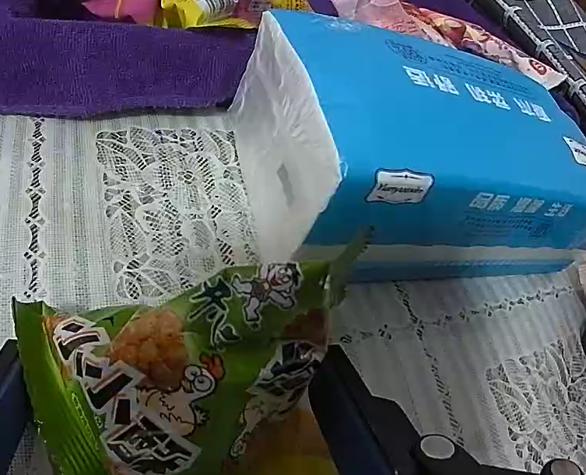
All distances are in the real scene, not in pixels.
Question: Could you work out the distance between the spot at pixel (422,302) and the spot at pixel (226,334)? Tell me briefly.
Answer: Roughly 9.9 centimetres in a straight line.

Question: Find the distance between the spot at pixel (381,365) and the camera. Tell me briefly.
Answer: About 14.8 centimetres.

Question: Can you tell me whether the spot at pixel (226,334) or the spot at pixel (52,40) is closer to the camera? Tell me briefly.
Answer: The spot at pixel (226,334) sits closer.

